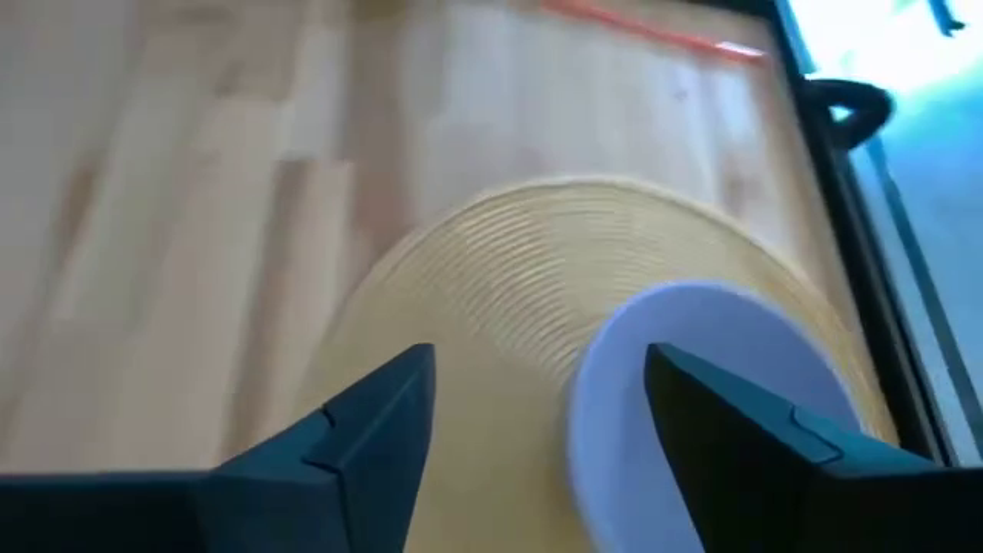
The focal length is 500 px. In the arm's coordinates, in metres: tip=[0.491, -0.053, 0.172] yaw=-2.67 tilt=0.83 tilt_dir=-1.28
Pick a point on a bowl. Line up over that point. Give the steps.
Bowl: pixel (627, 403)
Spot straight below the gripper: (455, 452)
Error right in the image ~ 0.085 m
Error up in the image ~ 0.024 m
Image right, in the arm's axes = (cos(yaw), sin(yaw)) = (cos(-2.67), sin(-2.67)) = (-0.891, -0.454)
Image up, in the arm's axes = (-sin(yaw), cos(yaw)) = (0.454, -0.891)
Move = error right * image right + error up * image up = 0.085 * (-0.891, -0.454) + 0.024 * (0.454, -0.891) = (-0.065, -0.060) m
Goal = tip + move = (0.491, -0.053) + (-0.065, -0.060) = (0.426, -0.113) m
Distance to move = sqrt((-0.065)**2 + (-0.060)**2) = 0.088 m
Lined up before moving (within 0.02 m)? 0.088 >= 0.02, so no
